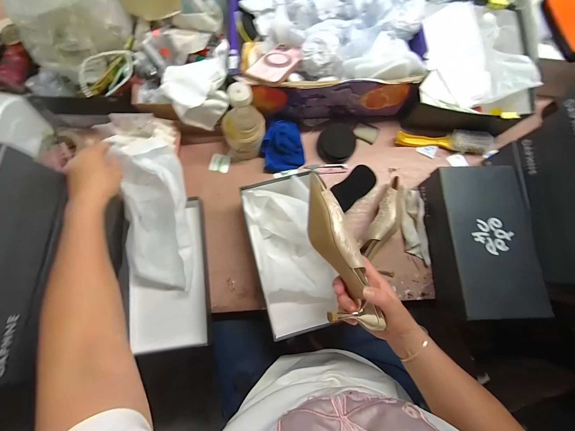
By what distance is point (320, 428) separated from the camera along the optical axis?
27.3cm

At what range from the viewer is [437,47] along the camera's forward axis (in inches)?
27.26

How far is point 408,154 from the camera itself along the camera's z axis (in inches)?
24.70

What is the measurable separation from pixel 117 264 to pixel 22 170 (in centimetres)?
23.7

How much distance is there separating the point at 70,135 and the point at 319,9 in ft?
1.96

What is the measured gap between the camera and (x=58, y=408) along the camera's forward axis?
0.23 meters

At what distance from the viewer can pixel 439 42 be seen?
685 mm

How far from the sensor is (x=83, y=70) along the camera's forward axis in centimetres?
51.7

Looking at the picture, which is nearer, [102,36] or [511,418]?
[511,418]

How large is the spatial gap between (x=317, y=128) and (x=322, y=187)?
28.0cm

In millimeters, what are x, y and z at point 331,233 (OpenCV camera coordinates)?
(62, 25, 353)

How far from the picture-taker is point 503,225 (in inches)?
19.41

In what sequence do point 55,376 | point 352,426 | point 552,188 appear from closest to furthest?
1. point 55,376
2. point 352,426
3. point 552,188

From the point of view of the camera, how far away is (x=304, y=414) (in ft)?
0.95

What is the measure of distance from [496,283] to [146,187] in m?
0.68

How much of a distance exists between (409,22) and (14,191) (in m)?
0.71

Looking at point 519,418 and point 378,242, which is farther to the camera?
point 519,418

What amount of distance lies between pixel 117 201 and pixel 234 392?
1.444ft

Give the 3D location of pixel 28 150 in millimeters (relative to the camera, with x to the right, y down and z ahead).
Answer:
(-543, -137, 537)

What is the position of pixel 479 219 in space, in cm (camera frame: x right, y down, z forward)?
(37.6, 0.9, 50.1)

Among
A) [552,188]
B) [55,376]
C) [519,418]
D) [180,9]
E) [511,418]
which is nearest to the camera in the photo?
[55,376]

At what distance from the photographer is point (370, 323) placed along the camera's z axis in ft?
1.16
